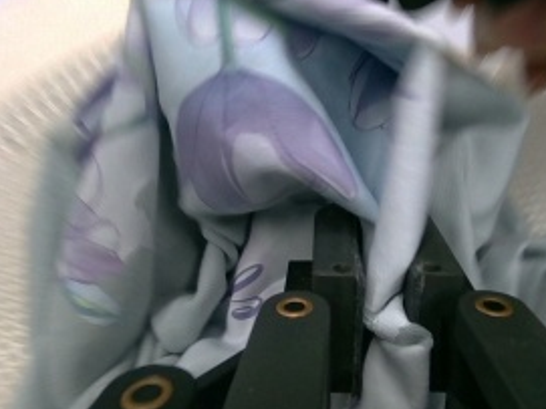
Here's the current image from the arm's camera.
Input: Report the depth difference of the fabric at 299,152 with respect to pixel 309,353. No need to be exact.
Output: ~1 in.
